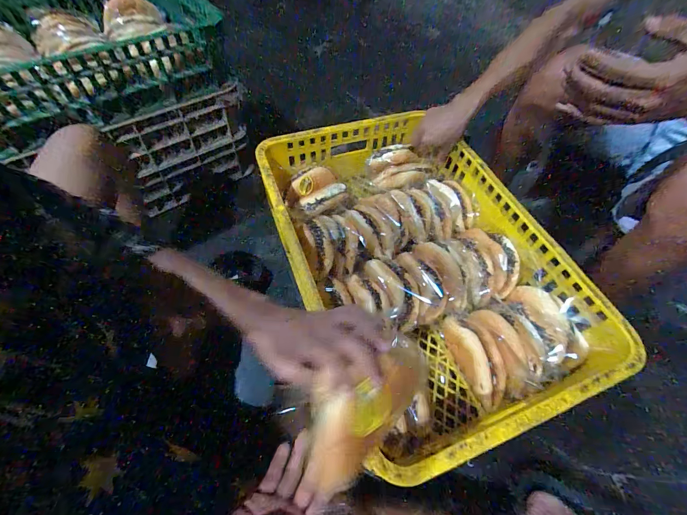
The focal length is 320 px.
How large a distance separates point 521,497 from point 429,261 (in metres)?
0.429

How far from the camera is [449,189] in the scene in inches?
27.01

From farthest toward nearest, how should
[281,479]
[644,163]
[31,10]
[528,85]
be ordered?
[31,10] → [644,163] → [528,85] → [281,479]

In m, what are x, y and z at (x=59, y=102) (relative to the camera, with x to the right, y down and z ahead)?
(-0.566, -0.309, 0.637)

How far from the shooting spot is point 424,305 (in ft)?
1.821

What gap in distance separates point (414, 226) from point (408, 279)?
139mm

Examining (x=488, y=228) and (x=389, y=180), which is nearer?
(x=488, y=228)

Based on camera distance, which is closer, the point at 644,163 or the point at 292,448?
the point at 292,448

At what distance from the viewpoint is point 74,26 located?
842 millimetres

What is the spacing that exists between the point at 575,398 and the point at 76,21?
136.1cm

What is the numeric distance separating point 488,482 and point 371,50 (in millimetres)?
770

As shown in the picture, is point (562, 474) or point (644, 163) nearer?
point (562, 474)

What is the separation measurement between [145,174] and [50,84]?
0.250 meters

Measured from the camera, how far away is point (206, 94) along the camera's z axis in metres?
0.768

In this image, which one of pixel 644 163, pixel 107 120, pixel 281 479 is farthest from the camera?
pixel 107 120

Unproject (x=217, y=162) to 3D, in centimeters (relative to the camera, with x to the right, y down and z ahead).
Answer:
(-36.0, -27.1, 91.2)

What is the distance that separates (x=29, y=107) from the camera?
614mm

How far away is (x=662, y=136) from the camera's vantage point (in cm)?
59.0

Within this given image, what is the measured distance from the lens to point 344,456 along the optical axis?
1.117ft

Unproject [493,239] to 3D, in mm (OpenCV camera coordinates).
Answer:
(292, -35, 625)

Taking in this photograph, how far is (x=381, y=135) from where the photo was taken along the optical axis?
75.7cm

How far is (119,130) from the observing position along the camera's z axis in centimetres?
73.8

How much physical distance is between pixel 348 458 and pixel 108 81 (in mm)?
824
